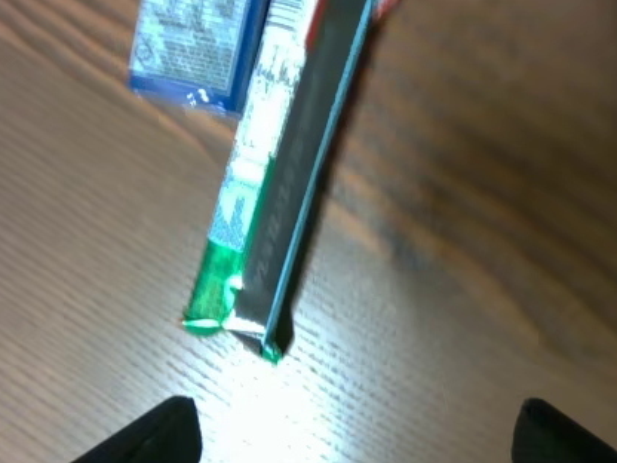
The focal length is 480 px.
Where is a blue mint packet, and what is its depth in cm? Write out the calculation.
Pixel: (198, 30)
Endpoints: (137, 27), (256, 52)
Size in the image = √((256 - 137)² + (52 - 27)²) = 122 px
Actual size ≈ 3.9 cm
Depth = focal length · actual size / size in the image = 480 · 3.9 / 122 = 15.3 cm
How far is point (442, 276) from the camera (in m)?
0.169
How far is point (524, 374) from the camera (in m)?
0.169
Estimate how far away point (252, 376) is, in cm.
18.3
